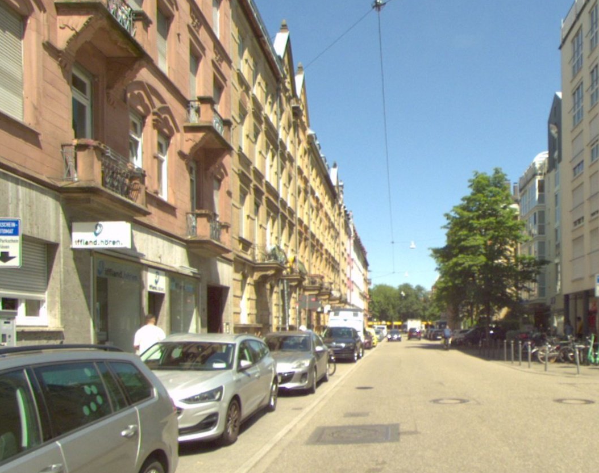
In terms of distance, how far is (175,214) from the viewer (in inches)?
656

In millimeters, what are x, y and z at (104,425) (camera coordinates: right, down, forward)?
(-1326, 1322, 3723)

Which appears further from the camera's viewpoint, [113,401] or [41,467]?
[113,401]

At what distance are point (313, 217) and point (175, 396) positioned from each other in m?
37.0

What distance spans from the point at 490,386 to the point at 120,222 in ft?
32.8

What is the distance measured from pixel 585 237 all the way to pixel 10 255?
81.2 feet

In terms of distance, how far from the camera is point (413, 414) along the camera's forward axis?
29.1 ft

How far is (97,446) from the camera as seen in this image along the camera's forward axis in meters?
3.49

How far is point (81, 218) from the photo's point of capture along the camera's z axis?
11.9 metres

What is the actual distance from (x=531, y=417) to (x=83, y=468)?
7444mm

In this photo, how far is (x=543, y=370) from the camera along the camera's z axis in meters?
16.6

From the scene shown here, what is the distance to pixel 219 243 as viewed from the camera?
59.6 feet

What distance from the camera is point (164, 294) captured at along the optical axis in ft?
58.0

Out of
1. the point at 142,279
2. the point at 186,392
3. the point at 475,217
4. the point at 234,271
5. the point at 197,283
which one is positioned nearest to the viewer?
the point at 186,392

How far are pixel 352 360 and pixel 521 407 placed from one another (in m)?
12.8

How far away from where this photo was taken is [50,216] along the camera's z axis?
433 inches

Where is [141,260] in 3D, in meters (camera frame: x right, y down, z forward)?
(-3.86, 0.72, 14.21)

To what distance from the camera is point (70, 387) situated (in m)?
3.59

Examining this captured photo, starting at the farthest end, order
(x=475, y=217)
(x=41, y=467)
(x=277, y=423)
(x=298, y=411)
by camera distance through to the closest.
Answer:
(x=475, y=217), (x=298, y=411), (x=277, y=423), (x=41, y=467)

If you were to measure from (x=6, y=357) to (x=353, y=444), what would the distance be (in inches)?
242

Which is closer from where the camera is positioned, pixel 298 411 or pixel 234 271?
pixel 298 411

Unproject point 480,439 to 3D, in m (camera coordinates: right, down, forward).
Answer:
(2.53, 2.80, 6.58)
